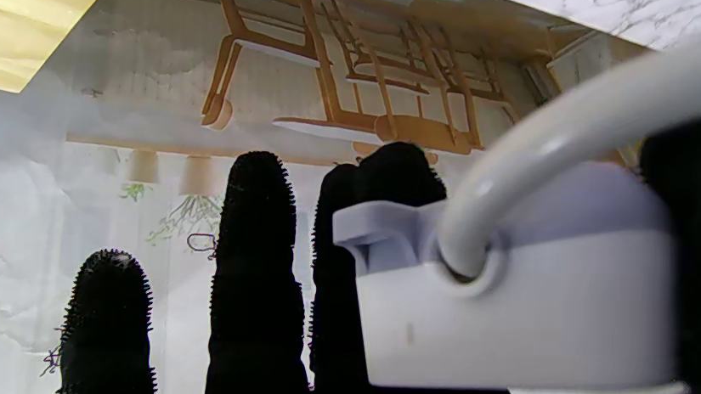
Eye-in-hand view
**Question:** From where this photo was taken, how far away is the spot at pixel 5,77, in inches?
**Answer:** 11.0

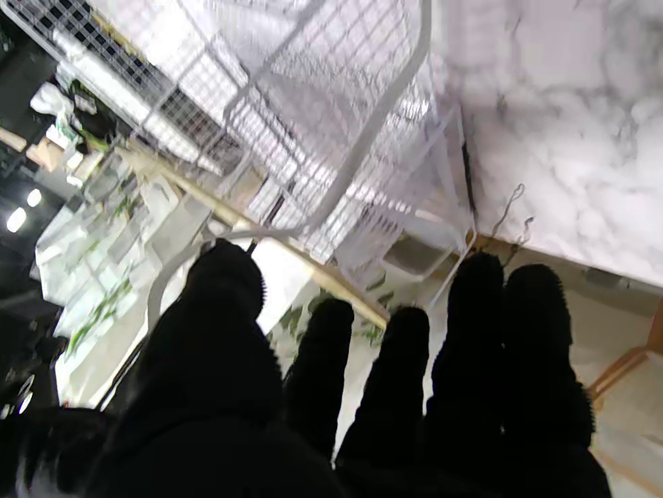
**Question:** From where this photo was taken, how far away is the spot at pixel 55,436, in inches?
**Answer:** 7.5

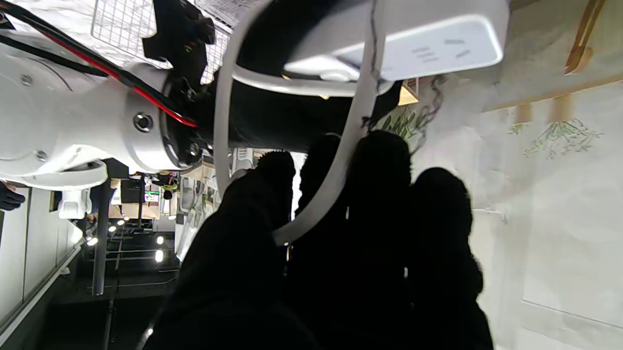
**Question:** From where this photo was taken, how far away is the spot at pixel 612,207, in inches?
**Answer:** 15.6

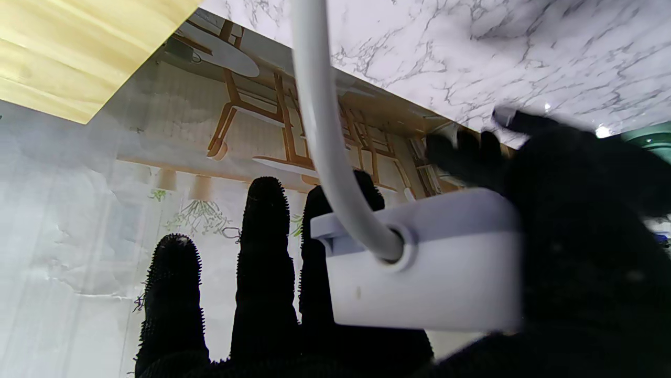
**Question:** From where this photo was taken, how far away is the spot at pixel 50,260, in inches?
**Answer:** 15.4

